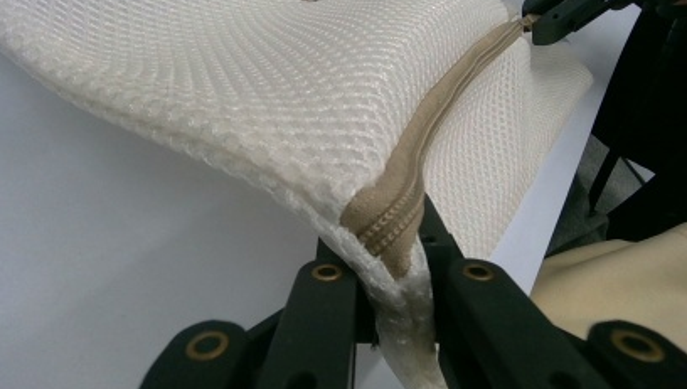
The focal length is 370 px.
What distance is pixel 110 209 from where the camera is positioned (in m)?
0.112

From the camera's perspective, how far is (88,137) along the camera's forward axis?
0.121 m

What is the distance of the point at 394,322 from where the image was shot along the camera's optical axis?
0.077 metres

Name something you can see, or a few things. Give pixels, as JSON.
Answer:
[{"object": "tan zipper", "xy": [423, 150]}]

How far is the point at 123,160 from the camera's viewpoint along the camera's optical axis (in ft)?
0.399

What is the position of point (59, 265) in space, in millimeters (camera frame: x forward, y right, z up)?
(102, -80, -20)

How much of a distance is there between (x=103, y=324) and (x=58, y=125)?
6.8 cm

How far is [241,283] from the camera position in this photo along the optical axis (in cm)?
11.8

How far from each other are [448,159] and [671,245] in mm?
191

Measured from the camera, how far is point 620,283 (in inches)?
8.82

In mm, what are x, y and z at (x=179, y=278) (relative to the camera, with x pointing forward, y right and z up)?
(111, -50, -26)

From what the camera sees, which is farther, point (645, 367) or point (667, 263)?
point (667, 263)

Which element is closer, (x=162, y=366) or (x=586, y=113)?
(x=162, y=366)

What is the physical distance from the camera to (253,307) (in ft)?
0.379

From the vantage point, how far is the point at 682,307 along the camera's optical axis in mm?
218

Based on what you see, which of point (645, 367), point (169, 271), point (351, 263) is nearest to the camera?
point (645, 367)

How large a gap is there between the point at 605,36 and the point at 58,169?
41.3cm

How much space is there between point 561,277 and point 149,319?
0.237 m
